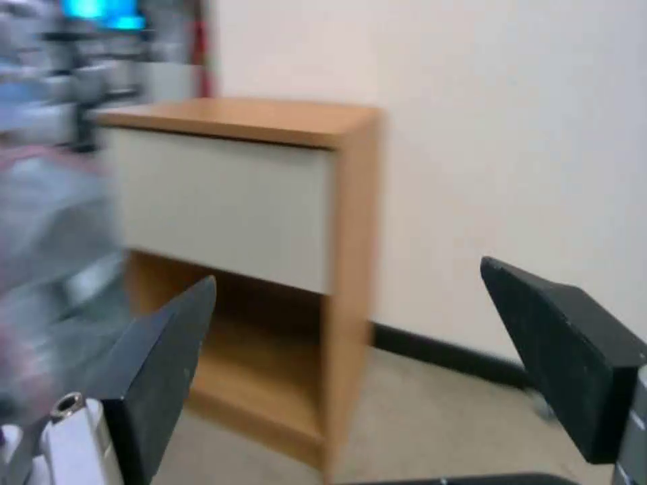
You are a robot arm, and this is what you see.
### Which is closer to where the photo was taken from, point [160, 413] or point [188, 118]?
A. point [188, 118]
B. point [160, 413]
B

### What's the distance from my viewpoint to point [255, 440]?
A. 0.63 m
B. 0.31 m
A

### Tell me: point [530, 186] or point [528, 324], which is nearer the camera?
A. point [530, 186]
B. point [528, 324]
B

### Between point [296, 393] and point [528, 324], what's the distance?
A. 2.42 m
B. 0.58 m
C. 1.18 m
B

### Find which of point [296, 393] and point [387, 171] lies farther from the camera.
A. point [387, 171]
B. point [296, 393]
A

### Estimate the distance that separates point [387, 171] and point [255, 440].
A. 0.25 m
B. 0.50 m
B

